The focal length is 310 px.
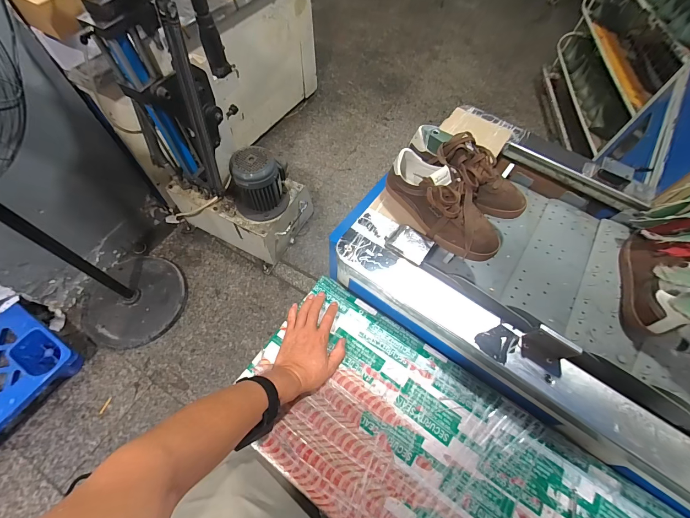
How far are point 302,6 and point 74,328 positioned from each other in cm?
181.1

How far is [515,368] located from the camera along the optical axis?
1.645ft

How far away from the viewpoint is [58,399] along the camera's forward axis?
1.135 meters

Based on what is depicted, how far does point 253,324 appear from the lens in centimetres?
129.6

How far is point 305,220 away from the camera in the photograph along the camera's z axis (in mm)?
1537

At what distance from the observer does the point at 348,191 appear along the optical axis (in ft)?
5.452

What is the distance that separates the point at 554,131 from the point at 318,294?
2220 mm

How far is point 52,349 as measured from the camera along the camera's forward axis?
3.812ft

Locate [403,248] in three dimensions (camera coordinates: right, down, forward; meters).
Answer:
(0.114, -0.020, 0.594)

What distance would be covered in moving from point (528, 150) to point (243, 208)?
1.005 m

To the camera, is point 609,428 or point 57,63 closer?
point 609,428

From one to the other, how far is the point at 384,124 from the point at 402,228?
5.043 feet

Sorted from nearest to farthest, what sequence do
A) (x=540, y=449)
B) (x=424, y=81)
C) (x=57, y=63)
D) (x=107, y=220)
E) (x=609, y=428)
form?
(x=609, y=428)
(x=540, y=449)
(x=57, y=63)
(x=107, y=220)
(x=424, y=81)

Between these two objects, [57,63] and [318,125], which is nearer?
[57,63]

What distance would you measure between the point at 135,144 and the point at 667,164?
1.640m

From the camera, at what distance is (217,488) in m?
0.466

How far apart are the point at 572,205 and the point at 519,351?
1.470 ft

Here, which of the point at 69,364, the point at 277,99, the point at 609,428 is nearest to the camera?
the point at 609,428

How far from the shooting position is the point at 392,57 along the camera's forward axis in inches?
89.16

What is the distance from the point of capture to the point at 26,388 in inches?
40.60

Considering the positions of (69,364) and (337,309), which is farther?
(69,364)

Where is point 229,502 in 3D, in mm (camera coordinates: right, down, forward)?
(-169, 355, 452)

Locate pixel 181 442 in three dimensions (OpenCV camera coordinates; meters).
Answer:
(-0.161, 0.181, 0.304)
